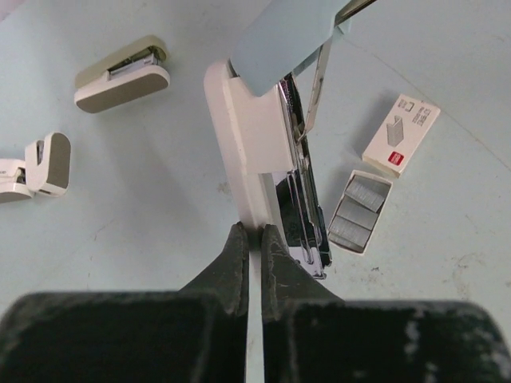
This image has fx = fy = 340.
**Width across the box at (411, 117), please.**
0.030 m

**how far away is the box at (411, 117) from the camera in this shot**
0.243 m

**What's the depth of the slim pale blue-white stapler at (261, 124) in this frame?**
0.123 m

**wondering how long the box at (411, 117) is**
0.058 m

